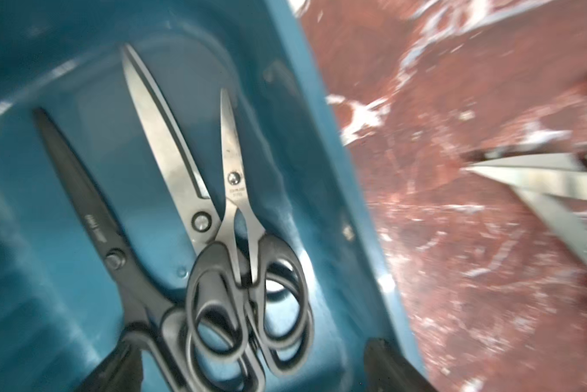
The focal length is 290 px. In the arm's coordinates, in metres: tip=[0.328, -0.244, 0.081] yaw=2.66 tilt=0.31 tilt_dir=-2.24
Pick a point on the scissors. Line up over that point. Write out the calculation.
Scissors: at (585, 241)
Going straight down, the gripper lands at: (246, 282)
Gap right in the picture: about 0.186 m
Gap up in the picture: about 0.011 m
Picture right, in the arm's axes = (cos(yaw), sin(yaw)) = (cos(2.66), sin(2.66)) = (-0.886, 0.463)
Picture up, in the arm's axes = (-sin(yaw), cos(yaw)) = (-0.463, -0.886)
Move = gap right * picture right + gap up * picture up = 0.186 * (-0.886, 0.463) + 0.011 * (-0.463, -0.886) = (-0.170, 0.076) m
Goal = tip + move = (0.328, -0.244) + (-0.170, 0.076) = (0.158, -0.168) m
Distance to move = sqrt((-0.170)^2 + 0.076^2) = 0.186 m
Already lined up (within 0.02 m)? 0.186 >= 0.02, so no
